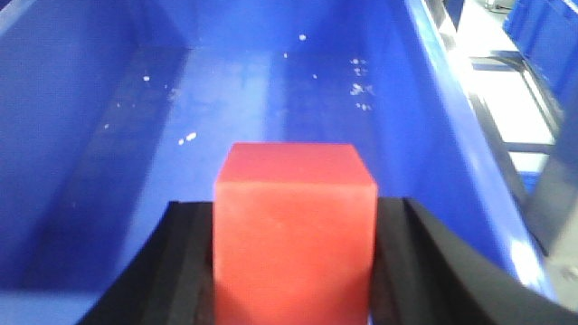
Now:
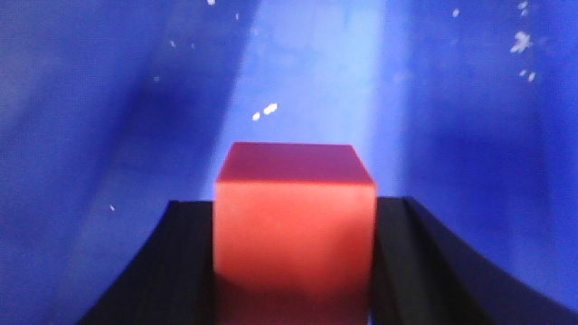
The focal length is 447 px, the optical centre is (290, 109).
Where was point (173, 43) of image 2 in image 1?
[118, 105]
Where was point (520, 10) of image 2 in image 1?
[355, 73]
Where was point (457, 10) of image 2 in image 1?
[315, 74]
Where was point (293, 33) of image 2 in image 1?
[206, 93]
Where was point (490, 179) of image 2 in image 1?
hidden
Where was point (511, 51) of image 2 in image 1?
[351, 94]
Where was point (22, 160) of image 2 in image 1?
[22, 146]
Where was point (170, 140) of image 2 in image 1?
[118, 161]
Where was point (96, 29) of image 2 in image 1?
[69, 80]
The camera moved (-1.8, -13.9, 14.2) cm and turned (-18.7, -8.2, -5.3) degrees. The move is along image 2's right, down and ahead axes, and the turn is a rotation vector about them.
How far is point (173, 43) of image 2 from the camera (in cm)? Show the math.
In image 1: (118, 105)
Lens distortion: small
Without the rotation = (118, 105) rotated by (18.7, 8.2, 5.3) degrees = (188, -57)
Disparity in y = -57 - 43 = -100 px
Pixels from centre = -57 - 109 = -166 px
Depth = (focal length * move down - pixels from centre * move ahead) / disparity = (447 * (-13.9) - (-166) * 14.2) / (-100) = (-6213.3 - (-2357.2)) / (-100) = -3856.1 / (-100) = 38.6 cm
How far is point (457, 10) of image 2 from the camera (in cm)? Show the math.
In image 1: (315, 74)
Lens distortion: small
Without the rotation = (315, 74) rotated by (18.7, 8.2, 5.3) degrees = (396, -79)
Disparity in y = -79 - 10 = -89 px
Pixels from centre = -79 - 109 = -188 px
Depth = (focal length * move down - pixels from centre * move ahead) / disparity = (447 * (-13.9) - (-188) * 14.2) / (-89) = (-6213.3 - (-2669.6)) / (-89) = -3543.7 / (-89) = 39.8 cm
